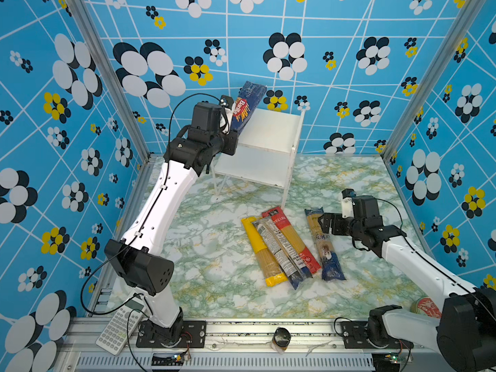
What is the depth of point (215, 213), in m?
1.026
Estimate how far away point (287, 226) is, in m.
0.955
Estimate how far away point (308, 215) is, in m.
0.991
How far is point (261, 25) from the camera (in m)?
0.834
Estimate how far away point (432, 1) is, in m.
0.770
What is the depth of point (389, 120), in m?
1.108
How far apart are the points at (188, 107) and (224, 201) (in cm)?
42.9
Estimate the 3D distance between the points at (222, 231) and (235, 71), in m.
0.611
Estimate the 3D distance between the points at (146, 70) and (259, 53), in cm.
42.3
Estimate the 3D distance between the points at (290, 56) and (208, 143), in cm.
56.0
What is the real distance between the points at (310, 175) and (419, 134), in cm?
46.3
